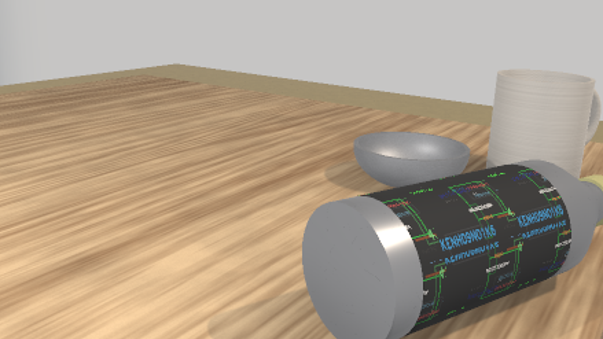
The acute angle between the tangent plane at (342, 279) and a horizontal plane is 90°.
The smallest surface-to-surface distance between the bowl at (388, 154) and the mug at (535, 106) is 1.2 in.
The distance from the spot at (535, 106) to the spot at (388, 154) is 5.0 in.
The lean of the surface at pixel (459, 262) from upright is 17°.
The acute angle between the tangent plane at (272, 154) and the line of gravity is 90°.
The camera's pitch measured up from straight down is 73°.
